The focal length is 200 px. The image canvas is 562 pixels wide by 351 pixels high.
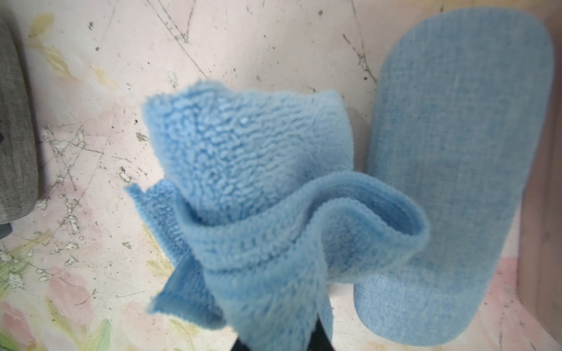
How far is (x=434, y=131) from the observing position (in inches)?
3.60

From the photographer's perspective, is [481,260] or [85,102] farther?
[85,102]

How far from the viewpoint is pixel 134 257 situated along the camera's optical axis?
0.19m

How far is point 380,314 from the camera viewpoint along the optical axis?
126mm

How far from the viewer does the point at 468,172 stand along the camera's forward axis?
0.09m

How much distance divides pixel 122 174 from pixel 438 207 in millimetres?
223

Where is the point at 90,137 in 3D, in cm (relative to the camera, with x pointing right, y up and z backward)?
(-15.6, 2.8, -16.3)

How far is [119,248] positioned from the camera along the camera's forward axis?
0.623 ft

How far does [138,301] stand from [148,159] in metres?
0.15

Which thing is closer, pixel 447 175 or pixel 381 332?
pixel 447 175

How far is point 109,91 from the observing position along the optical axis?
0.491 ft

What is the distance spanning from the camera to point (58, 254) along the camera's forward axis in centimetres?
20.8

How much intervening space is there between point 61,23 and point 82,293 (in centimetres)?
24.5

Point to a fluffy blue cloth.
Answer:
(252, 170)

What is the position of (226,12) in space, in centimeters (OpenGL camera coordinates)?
(-3.2, 9.2, -12.1)

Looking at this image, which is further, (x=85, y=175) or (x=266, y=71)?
(x=85, y=175)

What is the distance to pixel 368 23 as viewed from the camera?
109 millimetres

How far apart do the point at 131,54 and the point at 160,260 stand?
16.1 centimetres

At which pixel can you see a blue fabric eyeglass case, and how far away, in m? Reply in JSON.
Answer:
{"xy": [455, 170], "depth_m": 0.091}
